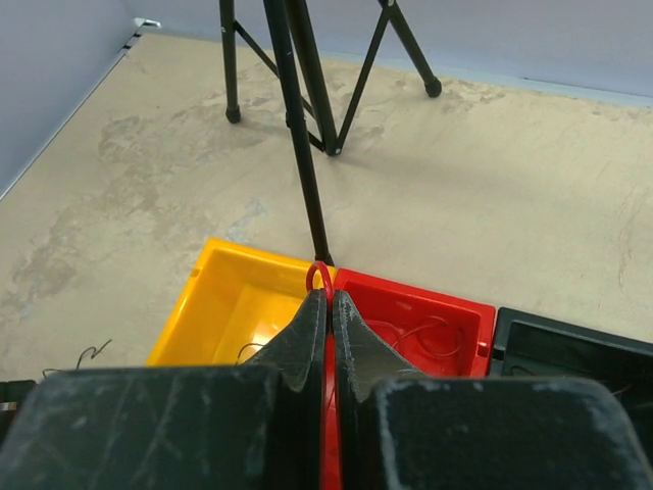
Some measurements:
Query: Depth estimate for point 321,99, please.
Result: 0.388m.
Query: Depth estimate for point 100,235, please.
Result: 0.473m.
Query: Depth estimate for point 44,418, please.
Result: 0.031m.
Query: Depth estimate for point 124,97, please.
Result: 0.581m.
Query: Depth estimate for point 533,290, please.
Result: 0.360m.
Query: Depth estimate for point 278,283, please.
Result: 0.367m.
